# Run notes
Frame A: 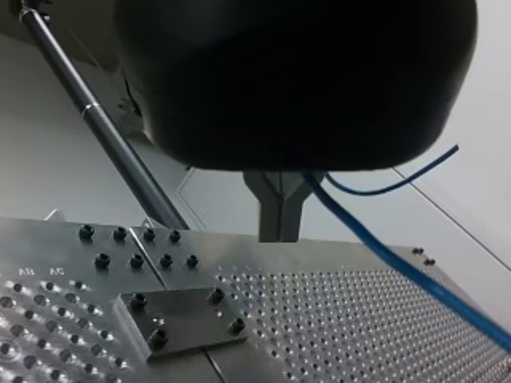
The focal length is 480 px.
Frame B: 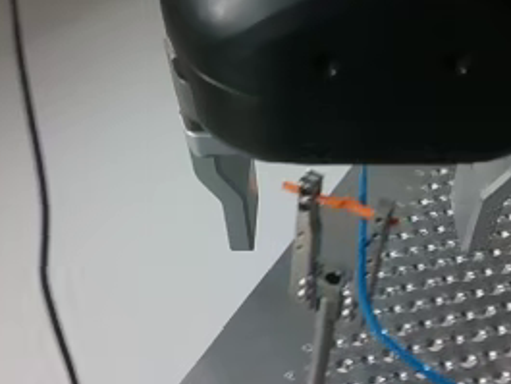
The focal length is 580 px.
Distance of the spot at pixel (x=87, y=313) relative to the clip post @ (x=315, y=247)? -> Looks like 105.4cm.
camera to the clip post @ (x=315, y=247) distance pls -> The camera is 21.0cm from the clip post @ (x=315, y=247).
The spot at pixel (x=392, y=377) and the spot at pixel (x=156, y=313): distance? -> About 91.4cm, straight-line.
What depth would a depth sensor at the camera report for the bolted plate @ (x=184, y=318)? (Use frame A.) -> The depth is 33.7cm.
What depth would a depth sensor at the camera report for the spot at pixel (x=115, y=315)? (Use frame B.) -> Depth: 117.9cm.
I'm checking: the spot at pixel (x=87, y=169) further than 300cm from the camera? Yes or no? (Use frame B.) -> no
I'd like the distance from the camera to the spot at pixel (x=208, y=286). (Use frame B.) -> Its depth is about 123.3cm.
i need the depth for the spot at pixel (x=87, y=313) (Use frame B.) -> Approximately 118.1cm.
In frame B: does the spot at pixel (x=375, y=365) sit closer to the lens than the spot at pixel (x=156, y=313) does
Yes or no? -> yes
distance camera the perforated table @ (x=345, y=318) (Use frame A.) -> 50.9cm.
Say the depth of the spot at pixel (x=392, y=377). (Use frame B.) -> Maybe 32.0cm.
